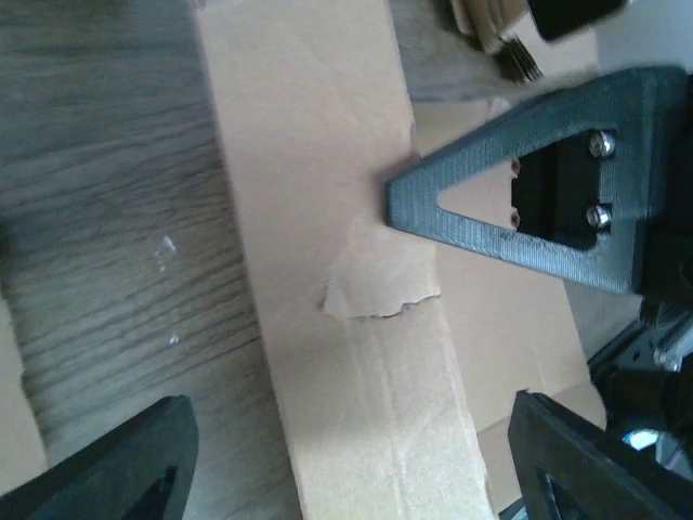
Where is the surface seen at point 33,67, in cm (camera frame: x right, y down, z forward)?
(-20.1, -12.4, 26.6)

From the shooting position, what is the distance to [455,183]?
0.401ft

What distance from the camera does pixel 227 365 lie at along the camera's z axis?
0.943 ft

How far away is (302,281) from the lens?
13.2 centimetres

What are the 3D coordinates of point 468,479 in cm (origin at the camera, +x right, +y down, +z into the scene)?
(3.8, 7.1, 13.8)

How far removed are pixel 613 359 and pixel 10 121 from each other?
1.871ft

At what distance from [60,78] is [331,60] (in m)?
0.23

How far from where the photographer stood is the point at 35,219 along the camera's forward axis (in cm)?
25.2

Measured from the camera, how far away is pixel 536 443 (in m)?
0.08

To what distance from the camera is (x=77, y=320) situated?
252 mm

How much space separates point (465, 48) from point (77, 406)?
1.547 feet

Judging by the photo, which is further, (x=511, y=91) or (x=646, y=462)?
(x=511, y=91)

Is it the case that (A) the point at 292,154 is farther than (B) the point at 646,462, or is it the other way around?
(A) the point at 292,154

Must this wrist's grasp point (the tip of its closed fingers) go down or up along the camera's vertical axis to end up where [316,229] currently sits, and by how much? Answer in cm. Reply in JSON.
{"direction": "up", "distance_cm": 4.6}

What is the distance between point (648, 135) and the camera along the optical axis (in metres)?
0.12

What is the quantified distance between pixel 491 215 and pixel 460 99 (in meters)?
0.12

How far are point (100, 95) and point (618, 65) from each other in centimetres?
64.4

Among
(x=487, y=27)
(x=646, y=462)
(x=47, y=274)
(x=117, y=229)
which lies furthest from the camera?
(x=487, y=27)

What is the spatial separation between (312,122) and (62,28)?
25.4 centimetres

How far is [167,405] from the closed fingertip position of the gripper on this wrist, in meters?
0.04

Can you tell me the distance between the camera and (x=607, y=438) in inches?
2.71

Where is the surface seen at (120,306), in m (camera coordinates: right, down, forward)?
(-0.144, 0.027, 0.264)

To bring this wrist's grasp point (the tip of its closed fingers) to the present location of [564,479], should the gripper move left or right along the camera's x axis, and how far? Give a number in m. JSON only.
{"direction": "right", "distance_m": 0.037}

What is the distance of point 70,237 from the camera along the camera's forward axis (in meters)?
0.26

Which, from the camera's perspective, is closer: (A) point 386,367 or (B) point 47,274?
(A) point 386,367

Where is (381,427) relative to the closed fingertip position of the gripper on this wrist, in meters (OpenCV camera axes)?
(0.009, 0.017, 0.039)

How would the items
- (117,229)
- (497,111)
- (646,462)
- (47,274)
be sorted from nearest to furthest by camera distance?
(646,462) → (47,274) → (117,229) → (497,111)
